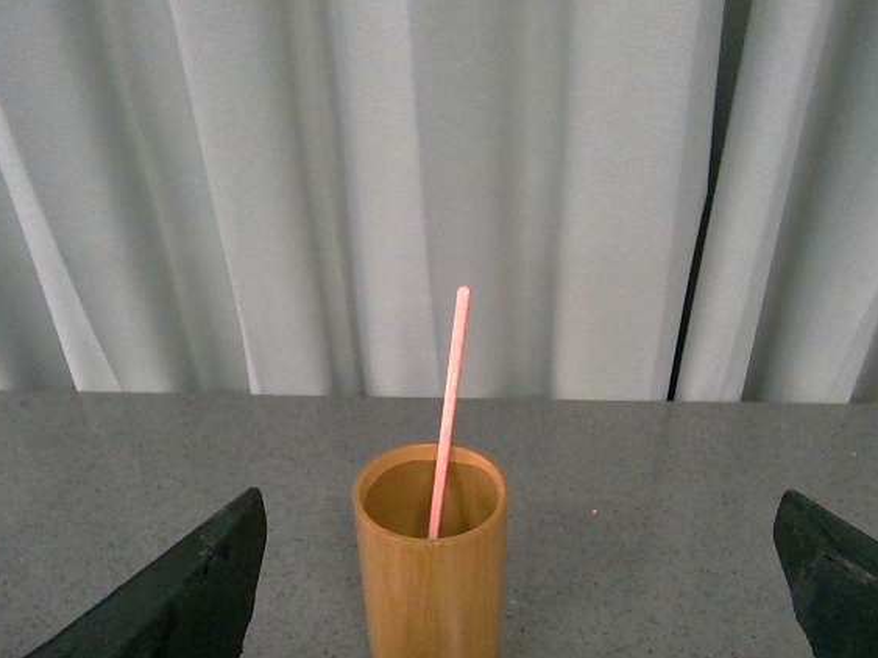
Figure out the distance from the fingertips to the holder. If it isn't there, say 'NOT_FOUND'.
Measured at the fingertips, my distance to the holder is 239mm.
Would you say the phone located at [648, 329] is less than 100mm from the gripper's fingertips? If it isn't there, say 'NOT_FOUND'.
NOT_FOUND
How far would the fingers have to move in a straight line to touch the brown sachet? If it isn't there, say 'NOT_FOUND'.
NOT_FOUND
